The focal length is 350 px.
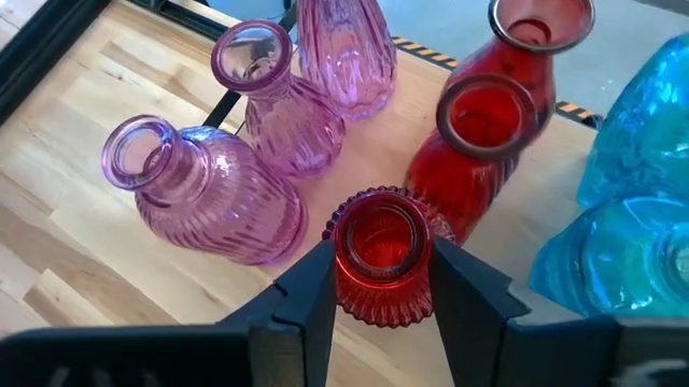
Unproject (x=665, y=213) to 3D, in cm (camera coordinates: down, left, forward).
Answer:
(0.8, -12.2, 13.4)

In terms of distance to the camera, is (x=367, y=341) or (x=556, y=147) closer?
(x=556, y=147)

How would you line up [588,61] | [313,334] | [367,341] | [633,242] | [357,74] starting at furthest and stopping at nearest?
[588,61]
[367,341]
[357,74]
[633,242]
[313,334]

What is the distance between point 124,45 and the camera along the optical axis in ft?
1.691

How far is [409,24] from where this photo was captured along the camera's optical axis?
4.895 feet

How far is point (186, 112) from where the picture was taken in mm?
464

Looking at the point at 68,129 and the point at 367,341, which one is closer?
the point at 367,341

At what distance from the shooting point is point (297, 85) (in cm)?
18.4

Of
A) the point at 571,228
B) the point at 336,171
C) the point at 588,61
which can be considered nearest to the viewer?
the point at 571,228

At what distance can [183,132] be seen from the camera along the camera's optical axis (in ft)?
0.515

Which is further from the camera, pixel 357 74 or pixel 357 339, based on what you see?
pixel 357 339

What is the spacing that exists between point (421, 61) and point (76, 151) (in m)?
0.478

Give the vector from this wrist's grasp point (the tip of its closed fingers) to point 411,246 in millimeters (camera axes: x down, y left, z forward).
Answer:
(-1, -9, 3)

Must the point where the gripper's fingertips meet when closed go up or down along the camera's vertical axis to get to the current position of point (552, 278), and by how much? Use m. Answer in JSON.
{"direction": "down", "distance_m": 0.025}

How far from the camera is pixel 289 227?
0.211 m

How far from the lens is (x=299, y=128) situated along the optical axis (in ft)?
0.652

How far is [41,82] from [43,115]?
0.062 metres

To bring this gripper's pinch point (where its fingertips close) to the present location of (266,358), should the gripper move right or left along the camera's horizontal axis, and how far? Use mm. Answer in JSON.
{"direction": "left", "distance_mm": 20}

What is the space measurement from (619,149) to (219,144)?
18.1cm

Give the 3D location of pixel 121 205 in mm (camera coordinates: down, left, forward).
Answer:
(16, 292, 437)

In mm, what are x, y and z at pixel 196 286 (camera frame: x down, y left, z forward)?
(106, 176, 393)

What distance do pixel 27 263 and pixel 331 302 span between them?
1.746 ft

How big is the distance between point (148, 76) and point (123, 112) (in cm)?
6.1

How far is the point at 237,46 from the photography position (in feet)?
0.510

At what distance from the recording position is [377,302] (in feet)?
0.373

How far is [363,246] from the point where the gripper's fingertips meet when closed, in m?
0.010

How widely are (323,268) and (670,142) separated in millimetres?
148
